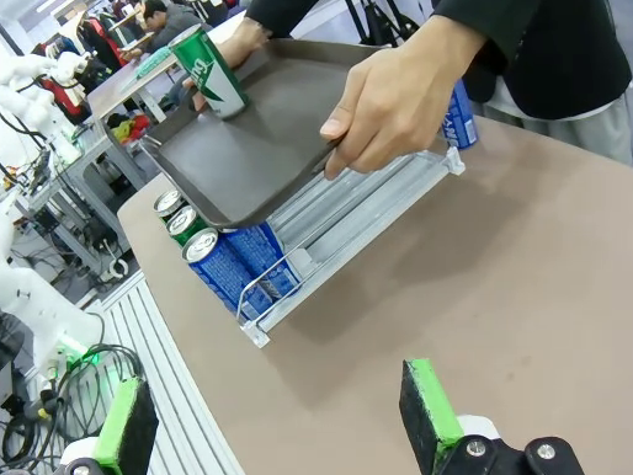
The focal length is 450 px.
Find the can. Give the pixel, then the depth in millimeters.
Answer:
(208, 69), 583 millimeters

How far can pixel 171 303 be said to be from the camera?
2.272 ft

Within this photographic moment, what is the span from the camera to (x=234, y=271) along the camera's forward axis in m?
0.51

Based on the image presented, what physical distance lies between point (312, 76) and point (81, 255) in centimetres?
240.3

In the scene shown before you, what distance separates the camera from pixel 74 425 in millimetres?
785

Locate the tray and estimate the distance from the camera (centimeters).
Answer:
(259,117), 60.0 centimeters

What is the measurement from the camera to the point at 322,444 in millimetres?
418

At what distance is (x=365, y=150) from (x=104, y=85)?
3.13 metres

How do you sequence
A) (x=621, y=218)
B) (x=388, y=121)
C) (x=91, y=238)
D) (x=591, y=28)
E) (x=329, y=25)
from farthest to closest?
(x=329, y=25) → (x=91, y=238) → (x=591, y=28) → (x=621, y=218) → (x=388, y=121)

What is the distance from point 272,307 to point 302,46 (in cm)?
39.4

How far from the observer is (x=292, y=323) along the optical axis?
21.80 inches

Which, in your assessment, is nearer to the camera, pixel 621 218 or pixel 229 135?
pixel 621 218

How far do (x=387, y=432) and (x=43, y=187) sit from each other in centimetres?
245.8

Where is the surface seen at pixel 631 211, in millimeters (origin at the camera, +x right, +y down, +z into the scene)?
(374, -37, 440)

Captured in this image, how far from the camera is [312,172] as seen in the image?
41.7 cm

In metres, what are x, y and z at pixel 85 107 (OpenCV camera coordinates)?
(-1.749, -1.017, 3.019)

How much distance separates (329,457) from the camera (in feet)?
1.33

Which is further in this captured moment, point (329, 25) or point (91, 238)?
point (329, 25)

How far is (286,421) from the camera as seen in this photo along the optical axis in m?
0.46
